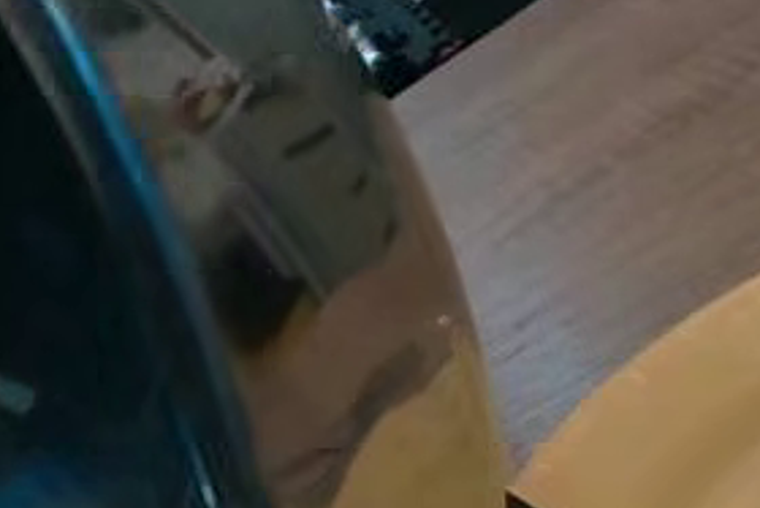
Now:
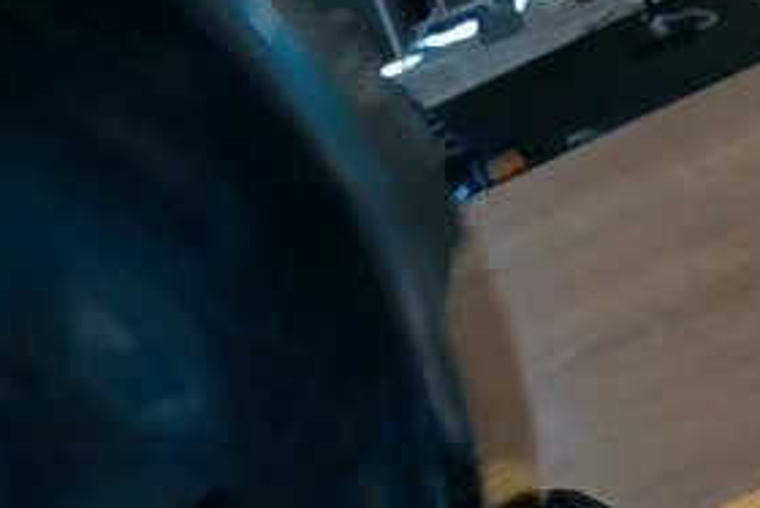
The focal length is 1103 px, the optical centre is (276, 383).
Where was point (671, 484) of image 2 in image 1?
[635, 318]
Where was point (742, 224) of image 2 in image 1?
[698, 45]
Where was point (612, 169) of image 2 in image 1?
[568, 15]
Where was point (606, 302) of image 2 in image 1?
[566, 149]
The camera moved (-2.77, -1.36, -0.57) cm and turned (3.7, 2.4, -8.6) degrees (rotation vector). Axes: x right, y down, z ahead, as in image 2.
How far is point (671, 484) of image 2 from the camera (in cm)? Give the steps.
In image 1: (635, 318)
Lens distortion: small
Without the rotation = (635, 318) rotated by (-3.7, -2.4, 8.6) degrees = (585, 440)
Shift in x = 585 - 671 = -86 px
Pixels from centre = 585 - 276 = 309 px
Depth = (focal length * move right - pixels from centre * move ahead) / shift = (1103 * (-2.77) - 309 * (-0.57)) / (-86) = (-3055.31 - (-176.13)) / (-86) = -2879.18 / (-86) = 33.5 cm
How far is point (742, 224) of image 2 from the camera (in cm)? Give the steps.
In image 1: (698, 45)
Lens distortion: small
Without the rotation = (698, 45) rotated by (-3.7, -2.4, 8.6) degrees = (679, 187)
Shift in x = 679 - 742 = -63 px
Pixels from centre = 679 - 276 = 403 px
Depth = (focal length * move right - pixels from centre * move ahead) / shift = (1103 * (-2.77) - 403 * (-0.57)) / (-63) = (-3055.31 - (-229.71)) / (-63) = -2825.6 / (-63) = 44.9 cm
